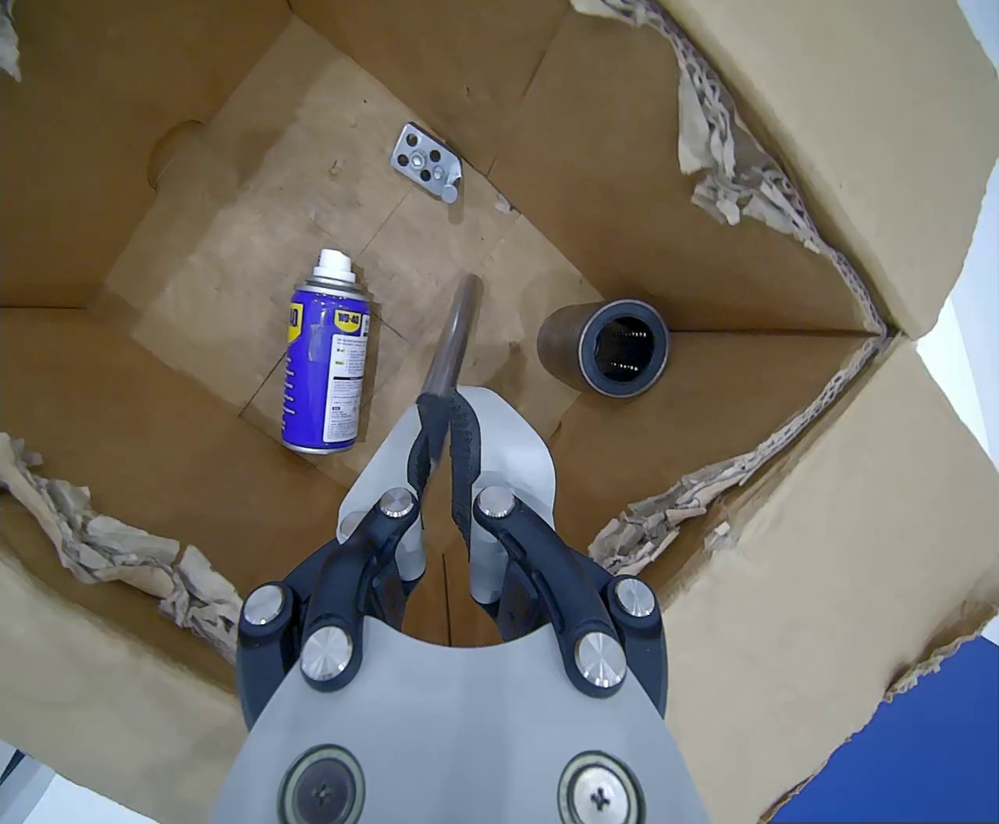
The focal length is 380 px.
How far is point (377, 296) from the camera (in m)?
0.244
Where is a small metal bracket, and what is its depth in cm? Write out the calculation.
Position in the image: (421, 158)
Edges: (397, 141), (458, 182)
Size in pixels = sqrt((458 - 397)^2 + (182 - 141)^2) = 73 px
Physical size: about 4.1 cm
Depth = focal length * physical size / size in pixels = 380 * 4.1 / 73 = 21.3 cm
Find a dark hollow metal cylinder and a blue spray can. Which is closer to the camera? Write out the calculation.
Dark hollow metal cylinder: at (612, 350), depth: about 23.5 cm
Blue spray can: at (331, 313), depth: about 20.6 cm
Depths: 20.6 < 23.5
Closer: blue spray can
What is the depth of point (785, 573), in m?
0.126
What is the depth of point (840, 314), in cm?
11.9
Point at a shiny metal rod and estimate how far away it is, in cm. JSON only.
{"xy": [470, 290], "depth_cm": 24.0}
